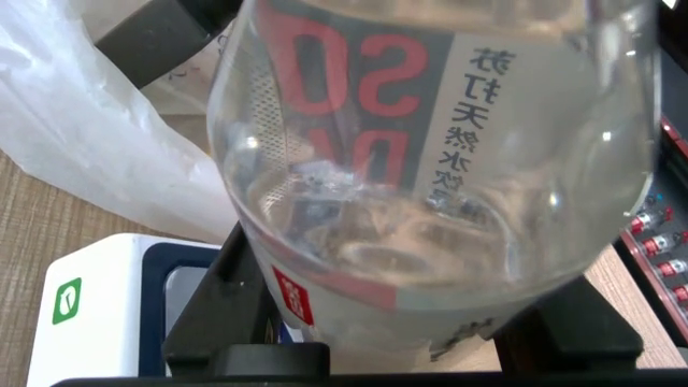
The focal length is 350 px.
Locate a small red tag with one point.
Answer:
(292, 298)

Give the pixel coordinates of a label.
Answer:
(472, 97)

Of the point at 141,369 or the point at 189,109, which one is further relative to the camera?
the point at 189,109

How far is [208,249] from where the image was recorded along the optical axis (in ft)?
0.593

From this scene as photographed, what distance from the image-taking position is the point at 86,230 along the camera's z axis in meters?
0.191

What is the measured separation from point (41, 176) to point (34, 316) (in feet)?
0.233

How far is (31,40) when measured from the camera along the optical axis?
141 millimetres

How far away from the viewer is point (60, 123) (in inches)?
6.14

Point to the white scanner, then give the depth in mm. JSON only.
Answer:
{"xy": [108, 321], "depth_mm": 136}

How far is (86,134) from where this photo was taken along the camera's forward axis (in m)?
0.159

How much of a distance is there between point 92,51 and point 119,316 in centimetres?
11.5

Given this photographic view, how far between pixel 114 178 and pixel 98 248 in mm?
39

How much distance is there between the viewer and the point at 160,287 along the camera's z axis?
154mm

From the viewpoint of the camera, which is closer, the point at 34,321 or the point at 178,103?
the point at 34,321

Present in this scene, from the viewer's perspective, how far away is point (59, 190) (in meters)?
0.189

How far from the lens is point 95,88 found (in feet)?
0.493

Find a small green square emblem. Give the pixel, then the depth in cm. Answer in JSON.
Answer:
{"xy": [66, 299], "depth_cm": 15.0}

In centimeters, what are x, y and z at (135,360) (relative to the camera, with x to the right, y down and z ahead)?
(-7.7, 6.4, 13.0)

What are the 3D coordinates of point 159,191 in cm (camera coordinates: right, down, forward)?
(-9.4, 0.1, 18.1)

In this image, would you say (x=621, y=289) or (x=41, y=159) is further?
(x=621, y=289)

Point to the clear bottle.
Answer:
(431,161)

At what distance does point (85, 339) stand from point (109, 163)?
0.080m
